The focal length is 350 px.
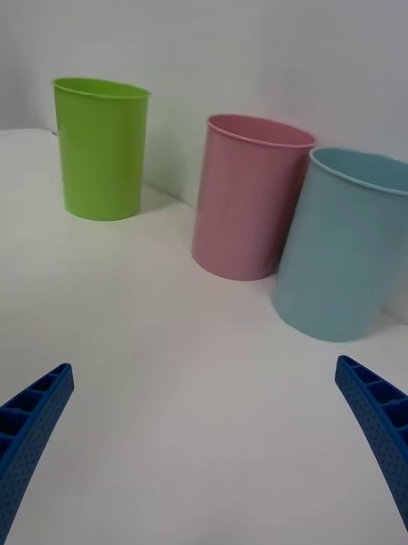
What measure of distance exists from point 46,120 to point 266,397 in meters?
1.055

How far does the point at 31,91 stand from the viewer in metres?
1.061

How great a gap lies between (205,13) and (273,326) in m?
0.539

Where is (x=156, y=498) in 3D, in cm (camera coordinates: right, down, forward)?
(-4.0, 19.1, 29.3)

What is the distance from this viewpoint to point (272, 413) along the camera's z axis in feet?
1.246

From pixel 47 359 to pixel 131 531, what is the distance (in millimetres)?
198

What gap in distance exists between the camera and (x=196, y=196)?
76.3 centimetres

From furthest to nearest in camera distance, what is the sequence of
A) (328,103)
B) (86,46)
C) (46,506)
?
(86,46) > (328,103) > (46,506)

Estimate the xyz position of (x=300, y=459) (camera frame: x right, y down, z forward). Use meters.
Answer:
(0.094, 0.183, 0.342)

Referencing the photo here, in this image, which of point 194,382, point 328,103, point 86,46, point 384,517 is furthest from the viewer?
point 86,46

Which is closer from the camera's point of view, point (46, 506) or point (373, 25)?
point (46, 506)

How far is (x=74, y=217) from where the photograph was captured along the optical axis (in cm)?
66.5

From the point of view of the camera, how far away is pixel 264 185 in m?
0.479

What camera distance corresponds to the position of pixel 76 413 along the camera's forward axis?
1.131ft

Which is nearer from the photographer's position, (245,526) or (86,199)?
(245,526)

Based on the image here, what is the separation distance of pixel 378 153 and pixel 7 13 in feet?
3.664

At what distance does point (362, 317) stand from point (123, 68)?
0.713 meters

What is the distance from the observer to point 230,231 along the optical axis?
52.7 centimetres

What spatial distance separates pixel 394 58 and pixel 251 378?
446 millimetres

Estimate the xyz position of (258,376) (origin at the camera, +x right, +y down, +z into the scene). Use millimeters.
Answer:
(65, 124, 419)

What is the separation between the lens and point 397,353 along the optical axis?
1.613 ft

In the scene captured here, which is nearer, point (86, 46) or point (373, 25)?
point (373, 25)

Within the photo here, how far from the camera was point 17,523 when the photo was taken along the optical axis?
26.5 cm
